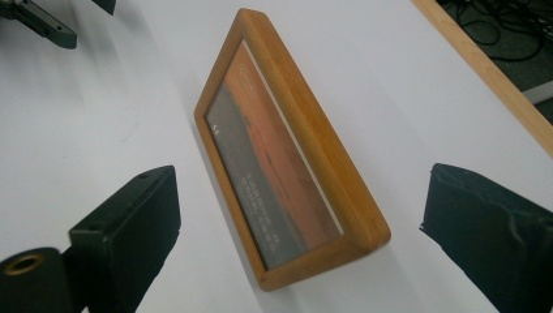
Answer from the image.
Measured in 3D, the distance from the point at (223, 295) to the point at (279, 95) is 16 centimetres.
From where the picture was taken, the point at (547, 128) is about 34 centimetres away.
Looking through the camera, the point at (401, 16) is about 37 centimetres away.
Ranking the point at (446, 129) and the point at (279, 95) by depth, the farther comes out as the point at (446, 129).
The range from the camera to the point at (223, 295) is 22 centimetres.
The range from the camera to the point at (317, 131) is 16 centimetres.
